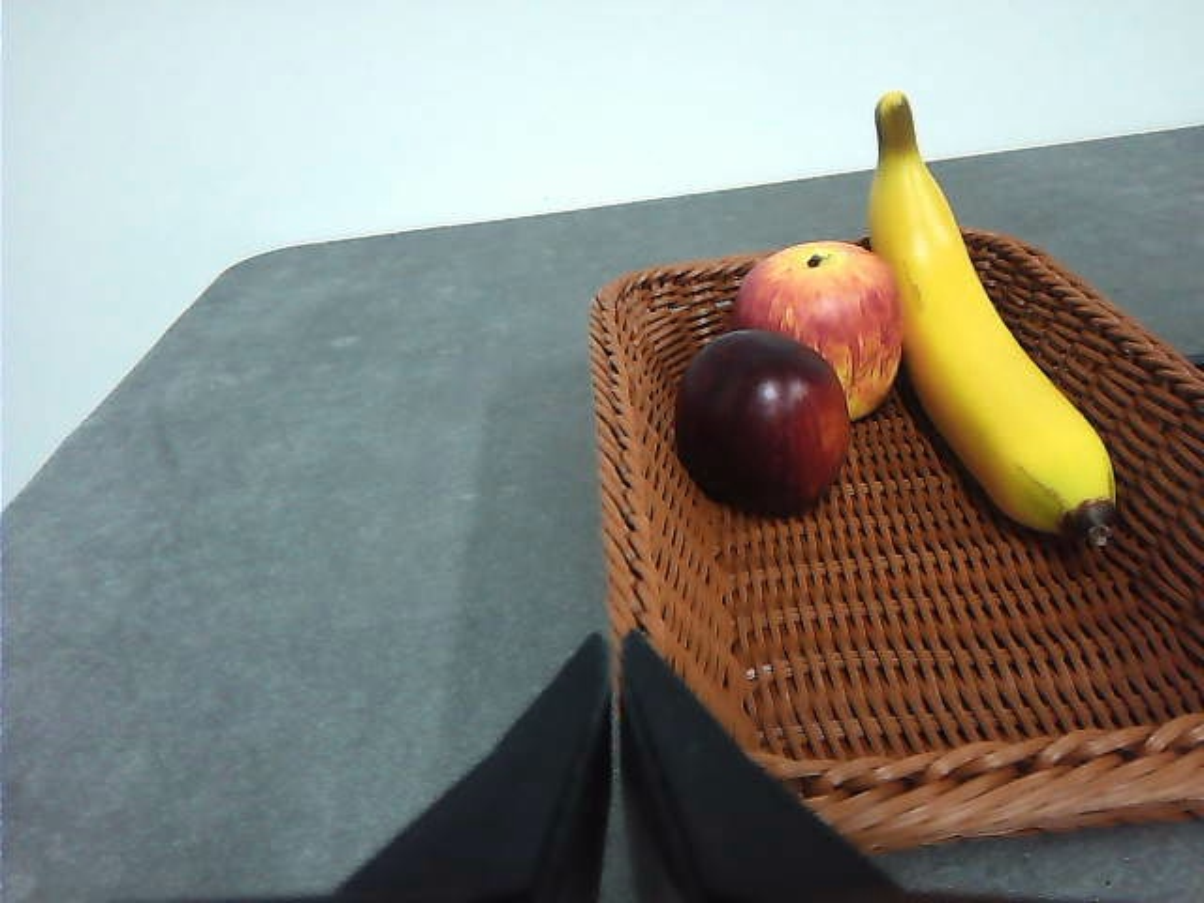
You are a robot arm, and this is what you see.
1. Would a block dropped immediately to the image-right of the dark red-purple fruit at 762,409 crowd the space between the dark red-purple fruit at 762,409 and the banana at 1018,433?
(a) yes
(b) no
(a) yes
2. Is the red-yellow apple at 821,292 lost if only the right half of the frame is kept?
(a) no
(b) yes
(a) no
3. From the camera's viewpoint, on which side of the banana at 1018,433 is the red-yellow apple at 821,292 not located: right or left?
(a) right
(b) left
(a) right
